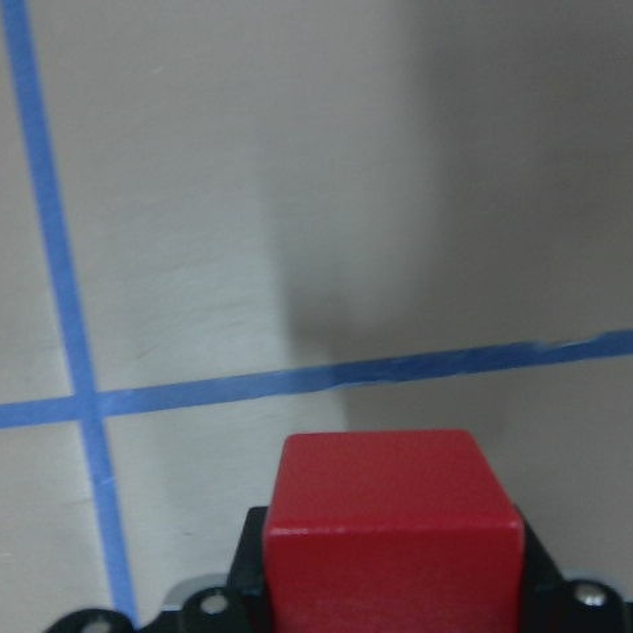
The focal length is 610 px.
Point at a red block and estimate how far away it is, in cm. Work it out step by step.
Pixel: (396, 528)
Opposite edges: (265, 532), (522, 532)
Span in the image = 522 − 265 = 257 px
Physical span ≈ 5.3 cm
Depth = focal length × physical span ÷ span in the image = 610 × 5.3 ÷ 257 = 12.6 cm
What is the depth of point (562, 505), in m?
0.241
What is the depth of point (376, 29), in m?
0.216
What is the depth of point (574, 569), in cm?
24.3
